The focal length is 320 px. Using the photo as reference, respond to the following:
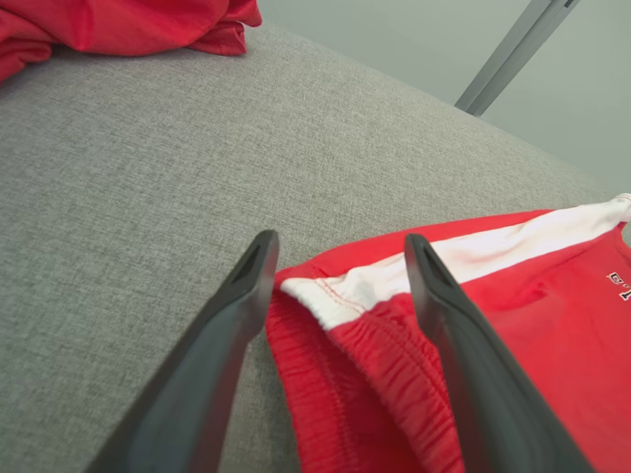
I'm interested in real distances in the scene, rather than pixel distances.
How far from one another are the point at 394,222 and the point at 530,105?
23.80 inches

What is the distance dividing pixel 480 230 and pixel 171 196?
0.17m

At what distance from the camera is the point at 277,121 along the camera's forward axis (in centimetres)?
18.6

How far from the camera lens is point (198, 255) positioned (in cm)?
12.9

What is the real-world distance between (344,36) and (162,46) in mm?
398

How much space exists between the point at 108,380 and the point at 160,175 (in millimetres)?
82

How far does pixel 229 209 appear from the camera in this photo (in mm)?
144

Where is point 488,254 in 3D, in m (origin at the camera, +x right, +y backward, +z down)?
(0.094, -0.170, 0.010)

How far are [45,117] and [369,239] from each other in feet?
0.51

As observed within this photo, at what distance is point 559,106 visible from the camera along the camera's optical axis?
1.904ft

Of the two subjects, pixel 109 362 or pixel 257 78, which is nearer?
pixel 109 362

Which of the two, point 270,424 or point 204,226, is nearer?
point 270,424

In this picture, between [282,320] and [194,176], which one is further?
[194,176]

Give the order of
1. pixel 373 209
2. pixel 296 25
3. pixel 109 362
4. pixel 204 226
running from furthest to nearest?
pixel 296 25
pixel 373 209
pixel 204 226
pixel 109 362

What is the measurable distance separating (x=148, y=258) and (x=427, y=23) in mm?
549

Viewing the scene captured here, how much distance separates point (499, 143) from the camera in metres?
0.28

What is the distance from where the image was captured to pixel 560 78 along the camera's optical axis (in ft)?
1.76

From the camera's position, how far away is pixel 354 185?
0.589ft

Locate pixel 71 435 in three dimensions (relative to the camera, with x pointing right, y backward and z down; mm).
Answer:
(-69, -92, 57)

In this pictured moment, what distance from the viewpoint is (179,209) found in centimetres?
13.7

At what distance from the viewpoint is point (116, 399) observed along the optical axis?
9.9 cm

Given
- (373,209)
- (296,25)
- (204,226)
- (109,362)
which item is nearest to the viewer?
(109,362)

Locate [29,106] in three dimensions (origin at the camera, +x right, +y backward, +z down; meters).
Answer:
(-0.126, -0.140, -0.057)
